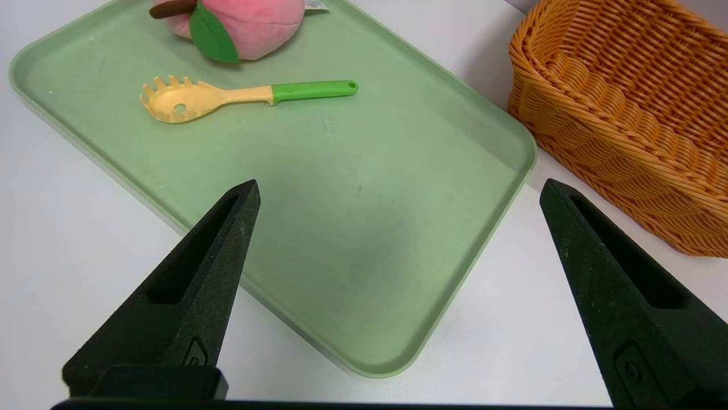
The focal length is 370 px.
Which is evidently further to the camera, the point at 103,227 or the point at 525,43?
the point at 525,43

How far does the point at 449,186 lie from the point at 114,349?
286 millimetres

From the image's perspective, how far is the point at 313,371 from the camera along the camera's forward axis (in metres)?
0.25

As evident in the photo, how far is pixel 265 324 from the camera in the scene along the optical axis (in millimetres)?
254

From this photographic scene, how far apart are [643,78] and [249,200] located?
44.2 centimetres

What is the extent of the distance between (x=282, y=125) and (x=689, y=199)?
320mm

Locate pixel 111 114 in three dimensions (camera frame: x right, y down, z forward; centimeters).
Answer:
(-20.3, -7.4, 29.1)

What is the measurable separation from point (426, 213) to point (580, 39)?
10.68 inches

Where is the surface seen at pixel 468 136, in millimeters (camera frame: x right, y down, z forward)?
(95, -66, 345)

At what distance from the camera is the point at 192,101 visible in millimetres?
295

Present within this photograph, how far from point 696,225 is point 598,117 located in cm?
13.0

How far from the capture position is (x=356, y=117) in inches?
13.05

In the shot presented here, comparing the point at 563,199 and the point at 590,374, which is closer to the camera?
the point at 563,199

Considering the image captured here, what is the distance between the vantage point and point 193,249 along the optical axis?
8.8 cm

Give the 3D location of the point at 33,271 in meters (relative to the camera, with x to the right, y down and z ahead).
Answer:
(-0.220, 0.042, 0.241)

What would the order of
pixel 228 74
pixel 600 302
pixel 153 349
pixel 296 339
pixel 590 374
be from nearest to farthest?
1. pixel 153 349
2. pixel 600 302
3. pixel 296 339
4. pixel 590 374
5. pixel 228 74

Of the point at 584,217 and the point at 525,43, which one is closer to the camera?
the point at 584,217

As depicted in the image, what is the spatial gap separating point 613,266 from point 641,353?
0.02 m

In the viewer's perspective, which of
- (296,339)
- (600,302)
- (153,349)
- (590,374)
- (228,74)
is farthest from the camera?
(228,74)

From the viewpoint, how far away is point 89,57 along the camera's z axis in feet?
1.00

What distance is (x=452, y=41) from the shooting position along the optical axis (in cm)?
39.5

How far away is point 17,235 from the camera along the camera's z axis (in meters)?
0.25

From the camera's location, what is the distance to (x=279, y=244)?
275mm
